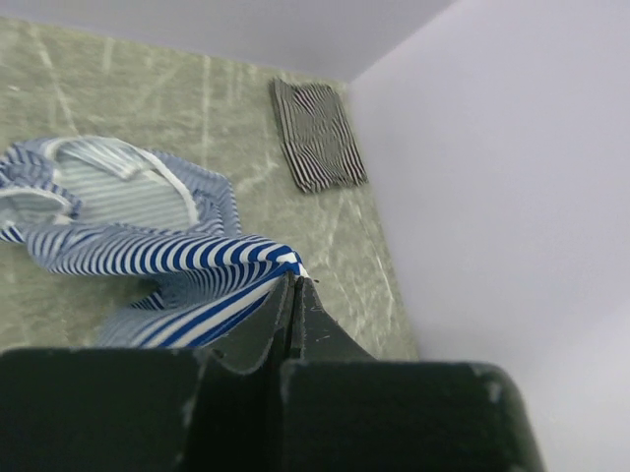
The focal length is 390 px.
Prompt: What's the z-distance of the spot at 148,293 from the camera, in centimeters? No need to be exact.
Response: 49 centimeters

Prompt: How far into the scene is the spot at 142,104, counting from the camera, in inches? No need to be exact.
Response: 22 inches

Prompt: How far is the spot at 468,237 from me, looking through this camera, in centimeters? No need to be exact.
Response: 72 centimeters

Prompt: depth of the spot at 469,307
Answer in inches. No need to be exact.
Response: 29 inches

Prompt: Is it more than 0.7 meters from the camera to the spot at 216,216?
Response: No

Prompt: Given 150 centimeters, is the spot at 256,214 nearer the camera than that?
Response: Yes

